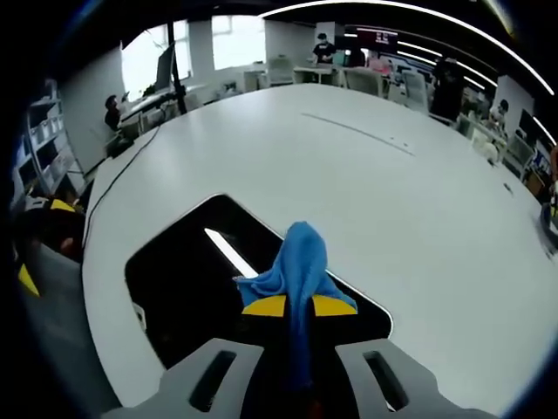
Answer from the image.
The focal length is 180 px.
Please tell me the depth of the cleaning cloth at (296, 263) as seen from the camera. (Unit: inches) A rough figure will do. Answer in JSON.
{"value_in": 4}
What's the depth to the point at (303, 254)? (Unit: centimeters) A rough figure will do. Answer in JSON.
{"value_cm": 12}
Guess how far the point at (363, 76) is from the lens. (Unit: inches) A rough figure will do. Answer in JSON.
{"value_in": 52}
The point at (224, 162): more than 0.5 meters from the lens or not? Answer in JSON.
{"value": false}
